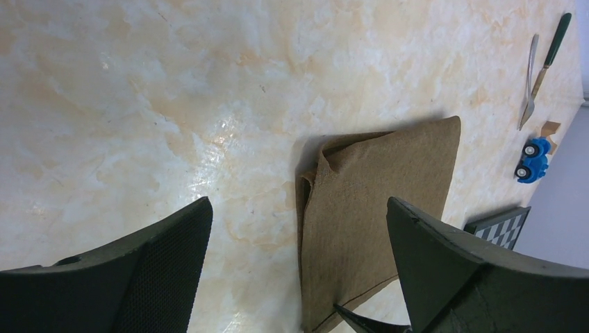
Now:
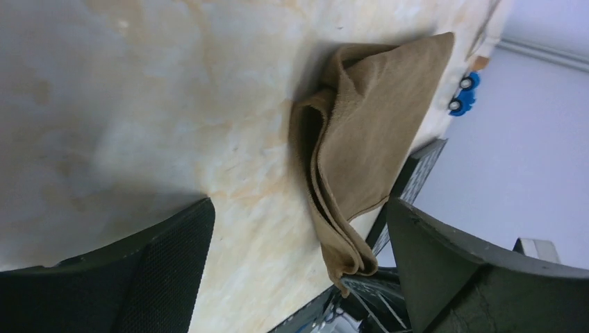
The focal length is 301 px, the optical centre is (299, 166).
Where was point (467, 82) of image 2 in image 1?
[531, 149]
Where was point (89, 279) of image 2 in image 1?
on the gripper
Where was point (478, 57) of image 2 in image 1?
[546, 122]
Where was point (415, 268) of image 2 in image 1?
on the gripper
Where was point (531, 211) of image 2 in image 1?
out of view
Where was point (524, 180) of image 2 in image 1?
out of view
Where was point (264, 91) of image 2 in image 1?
[269, 178]
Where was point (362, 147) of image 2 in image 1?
[372, 213]
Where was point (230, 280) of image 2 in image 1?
[262, 309]
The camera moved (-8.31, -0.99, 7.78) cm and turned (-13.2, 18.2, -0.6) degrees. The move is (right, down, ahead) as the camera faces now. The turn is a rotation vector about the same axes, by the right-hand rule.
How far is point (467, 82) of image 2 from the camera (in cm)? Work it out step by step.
Match in image 1: (531, 149)
Lens distortion: small
Corrected for the turn = (531, 149) rotated by (13.2, -18.2, 0.6) degrees = (411, 87)
Parallax in x = 411 − 467 = -56 px
Pixels from centre = 411 − 299 = 112 px
Depth = (focal length × move right − pixels from centre × move ahead) ÷ parallax = (301 × (-8.31) − 112 × 7.78) ÷ (-56) = (-2501.31 − 871.36) ÷ (-56) = -3372.67 ÷ (-56) = 60.2 cm
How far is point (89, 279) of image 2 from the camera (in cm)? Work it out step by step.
Match in image 1: it moves with the camera, so can't triangulate
Depth by eye ≈ 6.1 cm
